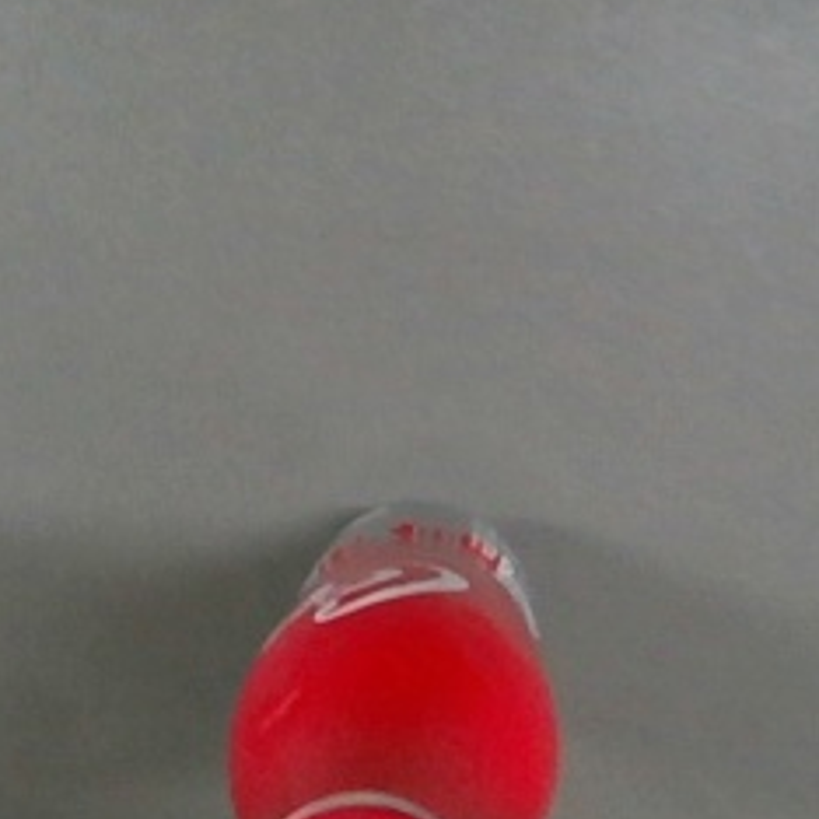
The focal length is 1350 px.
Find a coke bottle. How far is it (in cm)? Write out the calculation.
Position in the image: (393, 754)
Edges: (233, 802), (548, 811)
Apparent size = sqrt((548 - 233)^2 + (811 - 802)^2) = 315 px
Physical size: about 4.5 cm
Depth = focal length * physical size / apparent size = 1350 * 4.5 / 315 = 19.3 cm
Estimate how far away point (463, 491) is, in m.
0.344
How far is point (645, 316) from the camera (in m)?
0.339
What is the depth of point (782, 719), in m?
0.352
